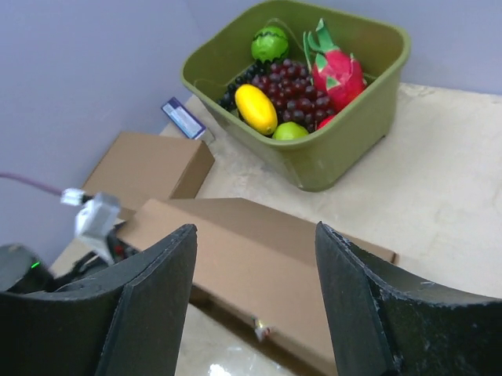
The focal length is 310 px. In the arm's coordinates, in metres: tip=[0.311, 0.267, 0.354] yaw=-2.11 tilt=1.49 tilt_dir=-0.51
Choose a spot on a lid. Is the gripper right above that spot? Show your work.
Lid: pixel (259, 258)
Where the gripper would land: (310, 299)
Gap right in the picture: about -0.042 m
Gap up in the picture: about 0.040 m
Picture right, in the arm's axes = (cos(yaw), sin(yaw)) = (cos(-2.11), sin(-2.11)) = (-0.513, -0.858)
Picture up, in the arm's axes = (-sin(yaw), cos(yaw)) = (0.858, -0.513)
Move = gap right * picture right + gap up * picture up = -0.042 * (-0.513, -0.858) + 0.040 * (0.858, -0.513) = (0.056, 0.016) m
Goal = tip + move = (0.311, 0.267) + (0.056, 0.016) = (0.367, 0.283) m
Distance to move = sqrt(0.056^2 + 0.016^2) = 0.058 m
Lined up (within 0.02 m)? 0.058 >= 0.02, so no
